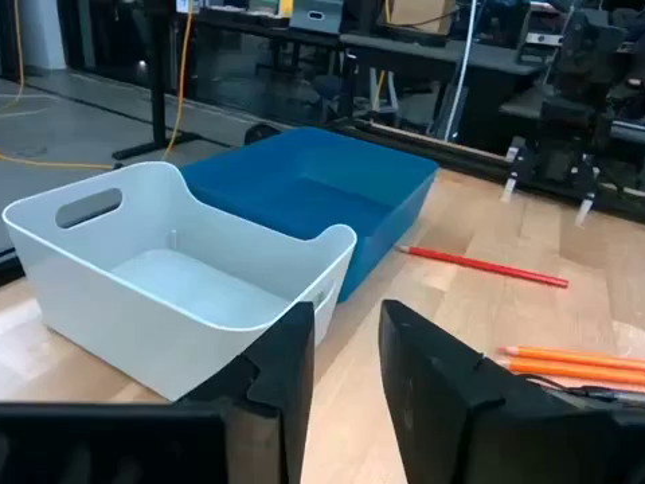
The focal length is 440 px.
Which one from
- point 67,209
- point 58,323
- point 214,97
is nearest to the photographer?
point 58,323

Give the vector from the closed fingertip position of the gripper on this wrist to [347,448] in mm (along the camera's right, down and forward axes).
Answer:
(7, 95, 132)

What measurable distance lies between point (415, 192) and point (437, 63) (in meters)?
0.702

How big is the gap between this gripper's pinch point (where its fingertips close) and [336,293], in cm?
17.5

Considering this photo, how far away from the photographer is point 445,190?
628 mm

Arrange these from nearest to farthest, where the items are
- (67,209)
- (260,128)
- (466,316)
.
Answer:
1. (67,209)
2. (466,316)
3. (260,128)

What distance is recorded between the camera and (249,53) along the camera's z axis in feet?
12.935

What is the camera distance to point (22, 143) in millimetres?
2621

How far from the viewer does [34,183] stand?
7.205 ft

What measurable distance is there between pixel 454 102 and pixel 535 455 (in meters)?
1.053

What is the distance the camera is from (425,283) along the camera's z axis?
40.5cm

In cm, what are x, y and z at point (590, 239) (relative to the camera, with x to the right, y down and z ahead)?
(33.3, -0.2, 54.9)

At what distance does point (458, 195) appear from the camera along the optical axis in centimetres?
61.9

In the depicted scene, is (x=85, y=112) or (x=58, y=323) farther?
(x=85, y=112)

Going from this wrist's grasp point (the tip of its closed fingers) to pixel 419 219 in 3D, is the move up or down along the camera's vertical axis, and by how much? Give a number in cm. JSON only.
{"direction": "up", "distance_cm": 4.7}

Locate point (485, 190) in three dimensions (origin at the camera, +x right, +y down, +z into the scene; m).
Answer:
(0.241, -0.076, 0.651)

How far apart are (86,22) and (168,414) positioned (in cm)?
484.3

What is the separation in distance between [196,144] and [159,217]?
2.851 metres

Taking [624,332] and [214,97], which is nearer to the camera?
[624,332]

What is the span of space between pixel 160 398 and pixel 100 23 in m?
4.612

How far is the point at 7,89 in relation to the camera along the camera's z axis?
11.572 feet

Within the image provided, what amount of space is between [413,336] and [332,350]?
0.231m

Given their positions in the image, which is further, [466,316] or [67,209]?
[466,316]

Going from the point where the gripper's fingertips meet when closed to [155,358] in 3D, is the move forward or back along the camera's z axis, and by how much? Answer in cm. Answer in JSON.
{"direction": "forward", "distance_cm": 12.7}

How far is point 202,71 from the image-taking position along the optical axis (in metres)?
3.960

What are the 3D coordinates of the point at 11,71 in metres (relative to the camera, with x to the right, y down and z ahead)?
(-2.721, -1.487, 3.693)

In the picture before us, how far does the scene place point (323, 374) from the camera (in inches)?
11.26
